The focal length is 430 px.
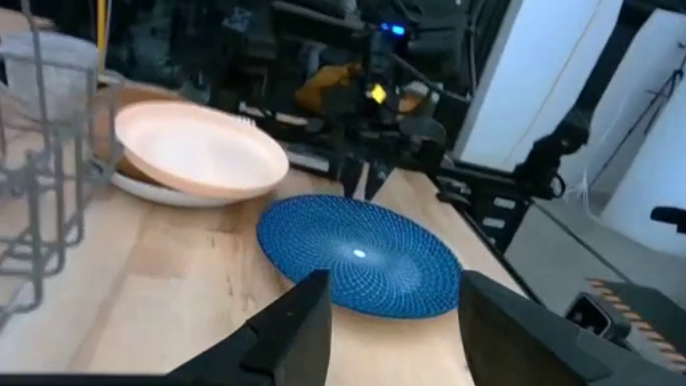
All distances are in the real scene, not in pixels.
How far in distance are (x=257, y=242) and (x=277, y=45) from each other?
38.1 centimetres

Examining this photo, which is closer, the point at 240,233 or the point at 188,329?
the point at 188,329

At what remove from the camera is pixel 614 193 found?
2345 millimetres

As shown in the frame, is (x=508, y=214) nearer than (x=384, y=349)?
No

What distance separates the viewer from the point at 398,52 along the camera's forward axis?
494 mm

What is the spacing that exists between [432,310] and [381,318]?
0.146 feet

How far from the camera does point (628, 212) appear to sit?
2230mm

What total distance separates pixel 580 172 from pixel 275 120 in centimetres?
236.9

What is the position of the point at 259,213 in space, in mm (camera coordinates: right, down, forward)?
(-90, 23, 463)

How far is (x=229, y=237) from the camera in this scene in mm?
409

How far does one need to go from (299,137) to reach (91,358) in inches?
18.52

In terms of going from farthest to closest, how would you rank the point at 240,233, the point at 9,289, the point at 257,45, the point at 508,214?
the point at 508,214
the point at 257,45
the point at 240,233
the point at 9,289

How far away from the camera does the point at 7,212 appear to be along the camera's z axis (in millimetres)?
348

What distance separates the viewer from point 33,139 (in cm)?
46.6

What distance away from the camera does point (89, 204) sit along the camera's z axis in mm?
394

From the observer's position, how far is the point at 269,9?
0.628 meters

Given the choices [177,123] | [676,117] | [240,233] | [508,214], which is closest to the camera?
[240,233]

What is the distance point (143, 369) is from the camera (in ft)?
0.853

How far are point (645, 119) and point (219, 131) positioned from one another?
98.59 inches

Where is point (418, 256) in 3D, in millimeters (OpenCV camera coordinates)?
(79, 66, 446)

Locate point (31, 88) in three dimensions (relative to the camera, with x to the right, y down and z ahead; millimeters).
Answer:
(-381, -127, 528)

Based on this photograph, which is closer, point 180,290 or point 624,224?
point 180,290

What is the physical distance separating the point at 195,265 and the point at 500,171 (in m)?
0.593
